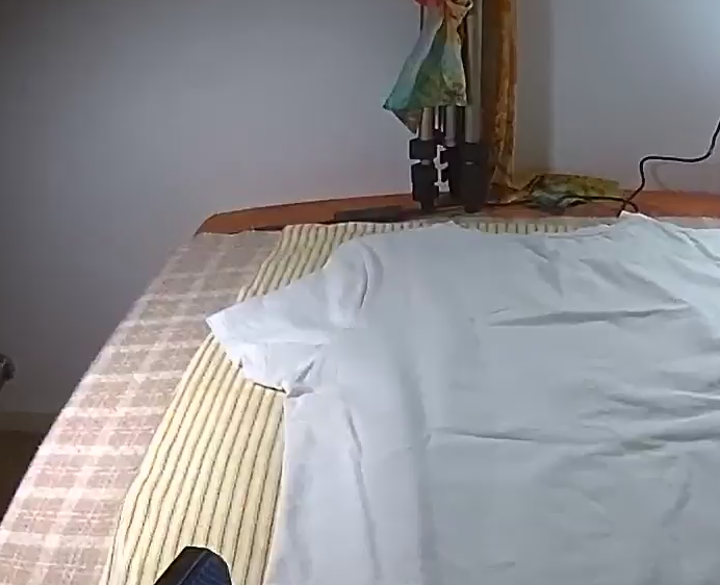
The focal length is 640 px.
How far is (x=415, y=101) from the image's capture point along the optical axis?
0.597 m

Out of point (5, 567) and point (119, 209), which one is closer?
point (5, 567)

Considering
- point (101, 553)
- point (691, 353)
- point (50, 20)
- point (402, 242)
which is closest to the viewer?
point (101, 553)

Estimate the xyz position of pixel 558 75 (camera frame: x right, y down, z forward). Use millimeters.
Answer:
(198, -232, 619)

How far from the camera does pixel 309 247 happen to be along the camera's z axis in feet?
2.023

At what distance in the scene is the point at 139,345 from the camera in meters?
0.526

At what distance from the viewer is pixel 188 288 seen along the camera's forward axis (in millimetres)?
595

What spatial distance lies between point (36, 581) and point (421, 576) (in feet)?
0.780

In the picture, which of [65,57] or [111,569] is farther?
[65,57]

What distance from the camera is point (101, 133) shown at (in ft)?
2.406

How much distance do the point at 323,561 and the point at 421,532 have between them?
5.3 centimetres

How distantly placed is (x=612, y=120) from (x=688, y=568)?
507 millimetres

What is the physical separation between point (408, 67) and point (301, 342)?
0.281 metres

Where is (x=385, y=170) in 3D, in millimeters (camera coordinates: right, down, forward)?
(26, -137, 709)

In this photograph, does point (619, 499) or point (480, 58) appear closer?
point (619, 499)

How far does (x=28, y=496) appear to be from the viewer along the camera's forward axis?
1.272 ft

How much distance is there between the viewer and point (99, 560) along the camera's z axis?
0.332 metres

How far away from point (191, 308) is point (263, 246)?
0.116 m

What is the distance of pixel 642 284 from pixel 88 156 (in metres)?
0.660

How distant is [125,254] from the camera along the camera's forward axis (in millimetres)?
816

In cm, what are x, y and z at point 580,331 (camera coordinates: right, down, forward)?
(15.7, 2.7, 43.6)

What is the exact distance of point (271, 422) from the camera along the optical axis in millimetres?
410

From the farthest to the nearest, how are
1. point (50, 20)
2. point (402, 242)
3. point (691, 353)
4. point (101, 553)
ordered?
point (50, 20) → point (402, 242) → point (691, 353) → point (101, 553)
